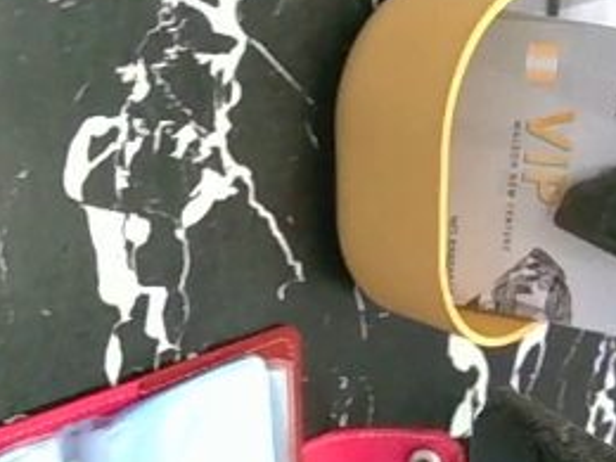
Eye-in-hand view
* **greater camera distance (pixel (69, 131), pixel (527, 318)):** pixel (527, 318)
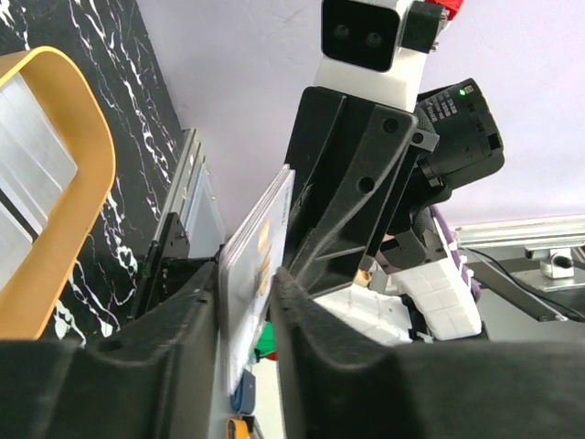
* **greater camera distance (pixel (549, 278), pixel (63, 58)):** pixel (549, 278)
